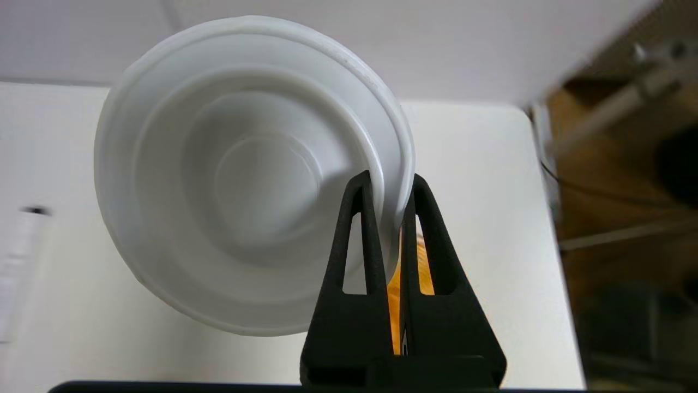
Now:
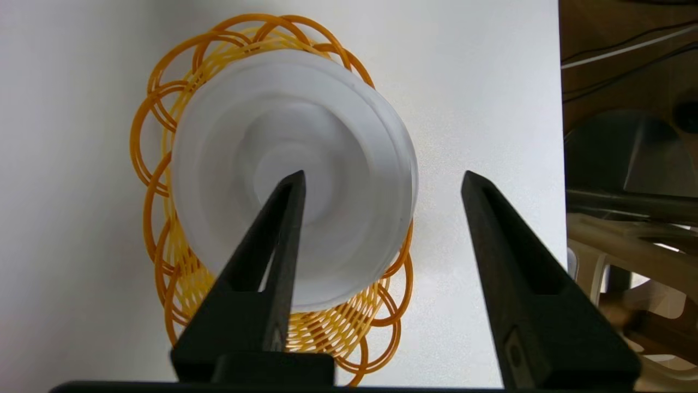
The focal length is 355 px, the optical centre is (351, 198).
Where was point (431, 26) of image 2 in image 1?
[486, 232]
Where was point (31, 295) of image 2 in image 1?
[252, 374]
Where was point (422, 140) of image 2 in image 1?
[484, 298]
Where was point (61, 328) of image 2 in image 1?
out of view
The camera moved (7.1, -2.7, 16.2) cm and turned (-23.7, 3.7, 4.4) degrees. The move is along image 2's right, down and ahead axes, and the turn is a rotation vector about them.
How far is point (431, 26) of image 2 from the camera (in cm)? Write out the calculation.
Same point in image 1: (486, 232)
Lens distortion: small
With the camera's turn undone = (486, 232) rotated by (23.7, -3.7, -4.4) degrees = (463, 72)
Shift in y = 72 - 26 = 46 px
Pixels from centre = 72 - 198 = -126 px
Depth = (focal length × move down - pixels from centre × move ahead) / shift = (355 × (-2.7) - (-126) × 16.2) / 46 = (-958.5 - (-2041.2)) / 46 = 1082.7 / 46 = 23.5 cm
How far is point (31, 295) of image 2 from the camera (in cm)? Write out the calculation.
Same point in image 1: (252, 374)
Lens distortion: small
With the camera's turn undone = (252, 374) rotated by (23.7, -3.7, -4.4) degrees = (246, 223)
Shift in x = 246 - 31 = 215 px
Pixels from centre = 246 - 351 = -105 px
Depth = (focal length × move right - pixels from centre × move ahead) / shift = (355 × 7.1 - (-105) × 16.2) / 215 = (2520.5 - (-1701)) / 215 = 4221.5 / 215 = 19.6 cm
